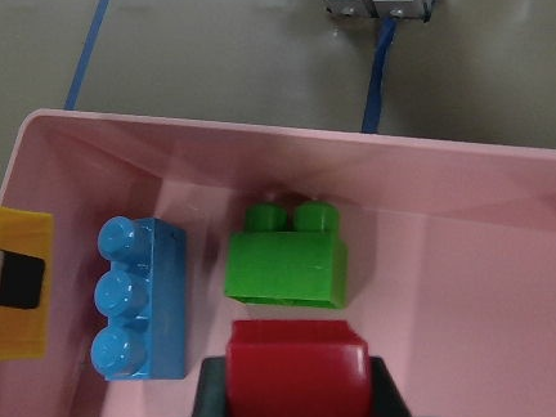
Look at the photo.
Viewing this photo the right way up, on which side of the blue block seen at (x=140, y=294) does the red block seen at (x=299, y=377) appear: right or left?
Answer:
right
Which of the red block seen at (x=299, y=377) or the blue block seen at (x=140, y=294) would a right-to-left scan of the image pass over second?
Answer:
the blue block
